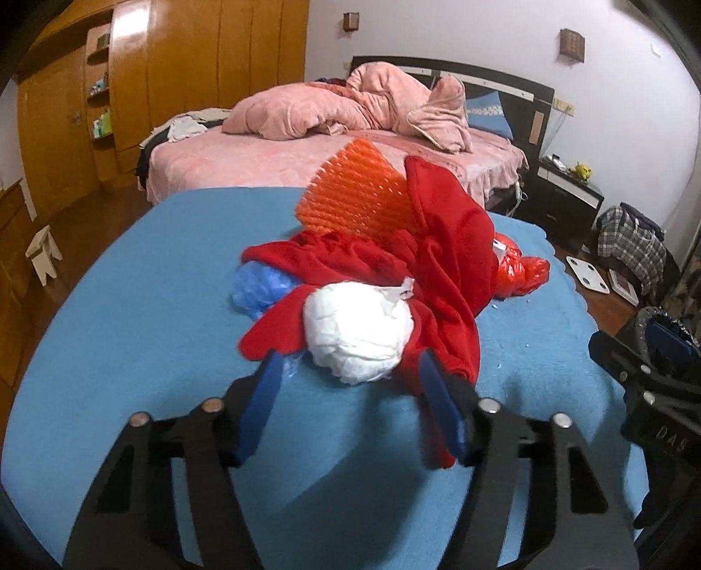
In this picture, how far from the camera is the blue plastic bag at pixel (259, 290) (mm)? 164 mm
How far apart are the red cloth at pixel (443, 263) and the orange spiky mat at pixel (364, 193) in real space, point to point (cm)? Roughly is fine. 8 cm
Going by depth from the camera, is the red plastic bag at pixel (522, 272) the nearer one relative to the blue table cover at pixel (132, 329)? no
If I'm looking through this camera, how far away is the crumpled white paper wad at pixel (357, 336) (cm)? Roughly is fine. 12 cm
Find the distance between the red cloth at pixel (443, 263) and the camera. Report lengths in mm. 155 mm
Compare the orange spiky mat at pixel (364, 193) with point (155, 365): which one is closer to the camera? point (155, 365)
